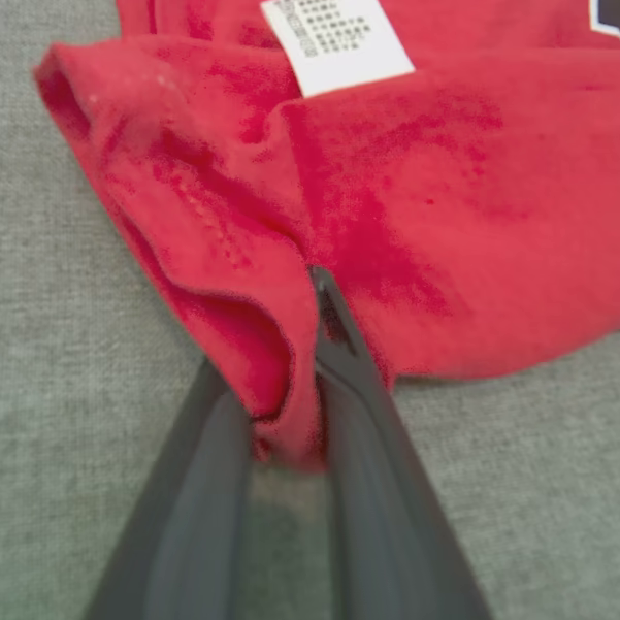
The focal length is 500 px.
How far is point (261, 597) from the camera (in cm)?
7.4
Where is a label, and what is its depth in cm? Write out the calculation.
Location: (329, 22)
Opposite edges: (285, 50), (389, 22)
Apparent size = √((389 − 285)² + (50 − 22)²) = 108 px
Real size ≈ 2.4 cm
Depth = focal length × real size / apparent size = 500 × 2.4 / 108 = 11.1 cm
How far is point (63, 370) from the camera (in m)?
0.084
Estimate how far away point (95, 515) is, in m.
0.076
